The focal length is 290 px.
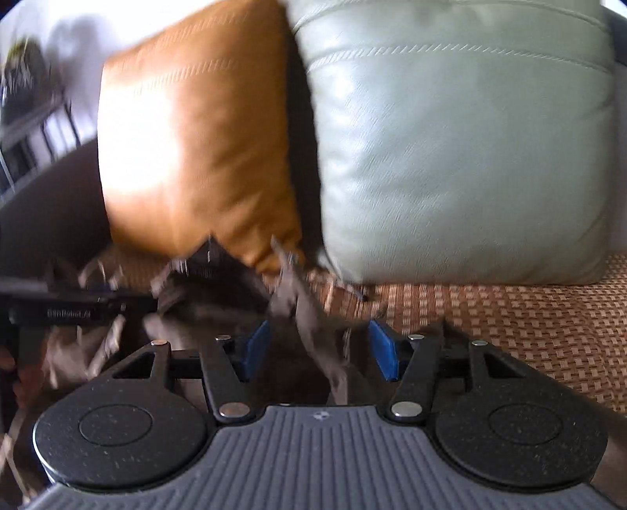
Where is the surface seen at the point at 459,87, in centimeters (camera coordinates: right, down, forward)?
(14.6, -17.8, 24.0)

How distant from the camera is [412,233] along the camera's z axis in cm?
29.5

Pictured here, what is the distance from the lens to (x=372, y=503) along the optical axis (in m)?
0.03

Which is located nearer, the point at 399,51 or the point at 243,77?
the point at 399,51

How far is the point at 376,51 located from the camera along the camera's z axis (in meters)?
0.25

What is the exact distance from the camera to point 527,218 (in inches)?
10.25

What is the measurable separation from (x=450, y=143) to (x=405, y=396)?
0.28 m

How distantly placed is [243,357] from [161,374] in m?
0.03

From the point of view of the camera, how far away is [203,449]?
44 millimetres

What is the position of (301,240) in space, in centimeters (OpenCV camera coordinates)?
(-2.2, -2.4, 38.2)

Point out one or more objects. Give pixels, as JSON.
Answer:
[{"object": "garment", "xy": [309, 314]}, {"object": "orange cushion", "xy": [188, 149]}]

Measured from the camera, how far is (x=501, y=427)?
0.145ft

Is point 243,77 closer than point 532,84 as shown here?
No

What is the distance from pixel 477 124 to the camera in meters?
0.25

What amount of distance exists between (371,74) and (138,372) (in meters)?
0.33

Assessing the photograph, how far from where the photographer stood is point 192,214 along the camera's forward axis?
355mm

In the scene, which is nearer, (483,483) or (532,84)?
(483,483)

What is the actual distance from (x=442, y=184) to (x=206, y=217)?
0.925 feet
